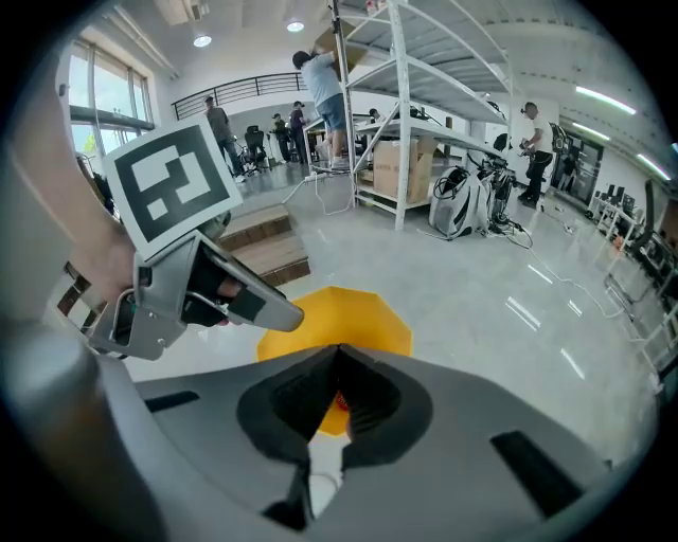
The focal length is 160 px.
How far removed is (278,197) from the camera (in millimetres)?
1123

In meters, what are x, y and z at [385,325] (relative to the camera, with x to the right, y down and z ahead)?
(0.085, 0.107, 0.279)

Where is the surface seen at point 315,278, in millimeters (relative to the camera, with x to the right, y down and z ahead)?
(-115, 53, 758)

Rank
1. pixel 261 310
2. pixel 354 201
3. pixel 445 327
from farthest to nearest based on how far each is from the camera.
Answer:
pixel 354 201 → pixel 445 327 → pixel 261 310

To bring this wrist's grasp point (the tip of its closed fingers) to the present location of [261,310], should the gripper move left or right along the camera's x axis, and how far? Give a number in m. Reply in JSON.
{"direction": "left", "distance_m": 0.056}

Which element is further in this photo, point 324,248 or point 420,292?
point 324,248

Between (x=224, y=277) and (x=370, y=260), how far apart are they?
758 millimetres

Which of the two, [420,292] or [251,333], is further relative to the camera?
[420,292]

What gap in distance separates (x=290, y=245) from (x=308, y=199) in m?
0.602

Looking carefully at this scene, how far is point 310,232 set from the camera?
112.9 cm

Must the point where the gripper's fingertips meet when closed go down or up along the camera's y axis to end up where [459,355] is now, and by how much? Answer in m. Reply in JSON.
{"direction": "down", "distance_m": 0.231}

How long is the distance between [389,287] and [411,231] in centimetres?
54.3

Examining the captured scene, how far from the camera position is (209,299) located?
9.7cm

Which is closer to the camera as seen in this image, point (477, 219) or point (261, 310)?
point (261, 310)

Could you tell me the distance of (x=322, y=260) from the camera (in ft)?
2.818

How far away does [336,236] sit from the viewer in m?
1.041

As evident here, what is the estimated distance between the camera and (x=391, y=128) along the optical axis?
831mm

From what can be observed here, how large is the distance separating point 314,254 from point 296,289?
26.7 cm

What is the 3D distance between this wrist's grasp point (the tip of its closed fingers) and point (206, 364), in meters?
0.671

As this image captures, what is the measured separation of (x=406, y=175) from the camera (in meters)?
0.807

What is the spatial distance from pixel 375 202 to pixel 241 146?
14.807 feet

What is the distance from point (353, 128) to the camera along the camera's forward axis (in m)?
1.016

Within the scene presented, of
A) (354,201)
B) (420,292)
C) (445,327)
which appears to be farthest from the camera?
(354,201)

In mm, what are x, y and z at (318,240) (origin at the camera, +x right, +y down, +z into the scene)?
(-136, -178, 1027)

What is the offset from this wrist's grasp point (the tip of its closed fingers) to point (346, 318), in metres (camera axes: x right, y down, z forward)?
(0.024, 0.054, 0.223)

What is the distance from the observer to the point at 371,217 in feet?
4.014

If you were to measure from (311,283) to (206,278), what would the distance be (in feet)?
2.132
